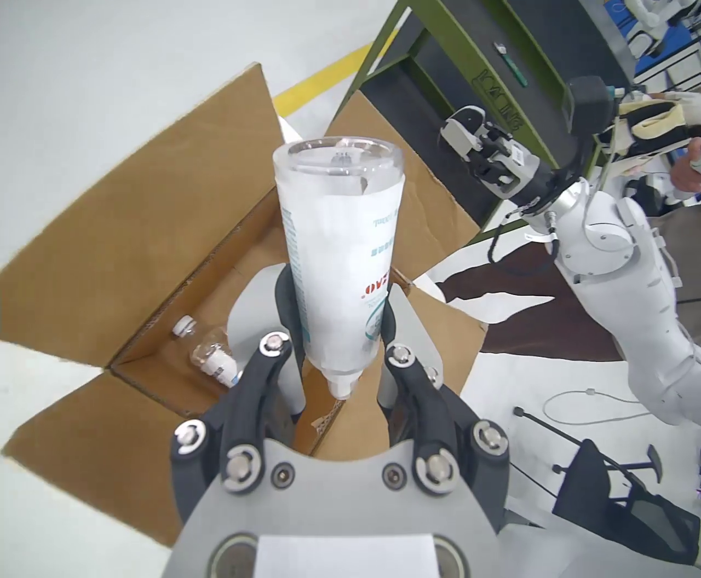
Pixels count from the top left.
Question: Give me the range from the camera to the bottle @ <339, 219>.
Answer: It's about 8.0 centimetres away.

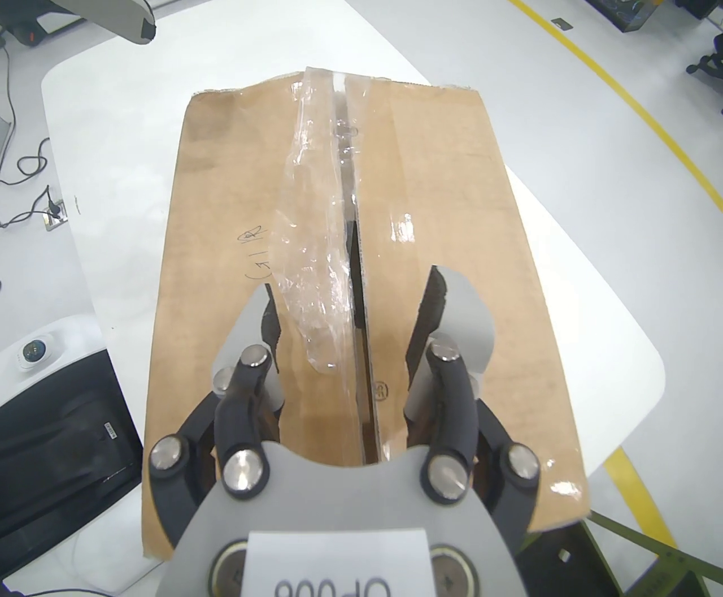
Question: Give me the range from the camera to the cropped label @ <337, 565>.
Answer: It's about 4.4 centimetres away.

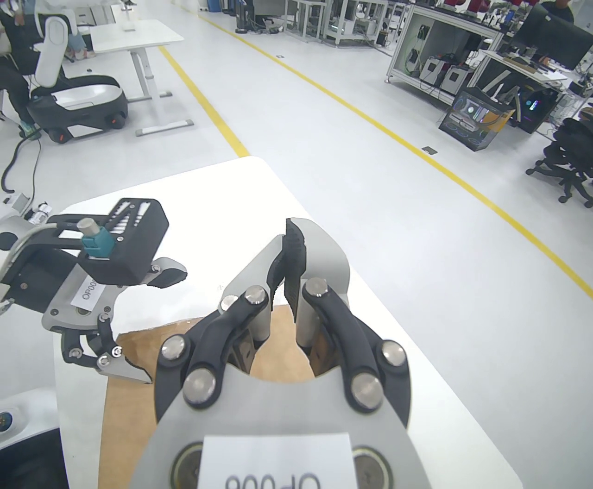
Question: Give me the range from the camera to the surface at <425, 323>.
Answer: It's about 104.0 centimetres away.

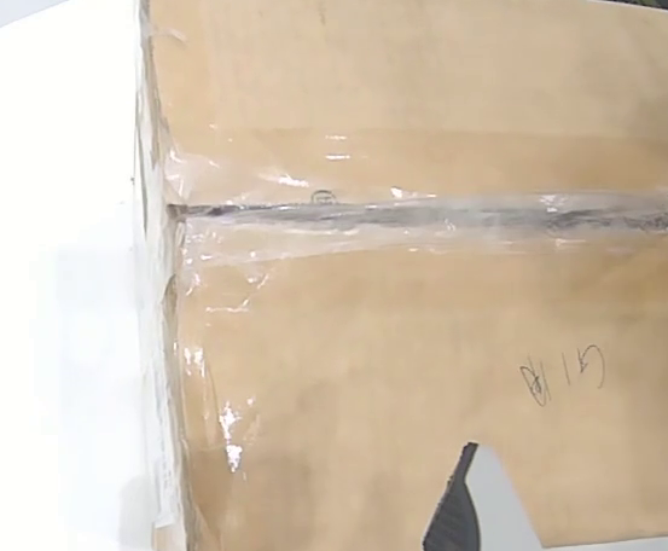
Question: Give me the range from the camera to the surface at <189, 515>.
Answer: It's about 16.7 centimetres away.

